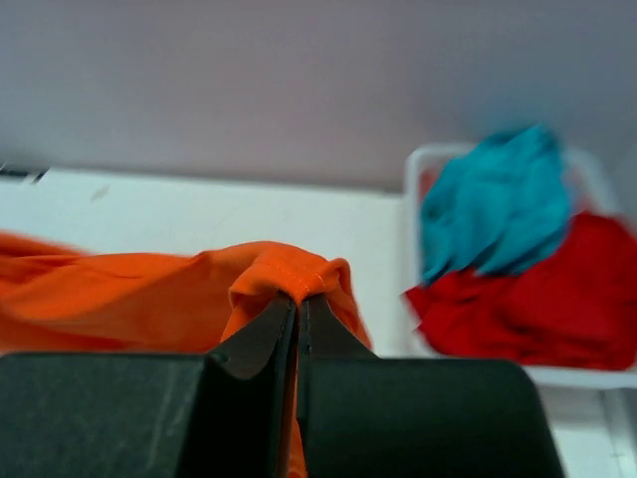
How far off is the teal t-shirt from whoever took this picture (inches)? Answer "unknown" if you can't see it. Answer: 17.8 in
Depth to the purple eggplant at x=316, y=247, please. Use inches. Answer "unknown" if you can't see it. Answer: unknown
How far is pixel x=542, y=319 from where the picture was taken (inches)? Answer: 15.6 in
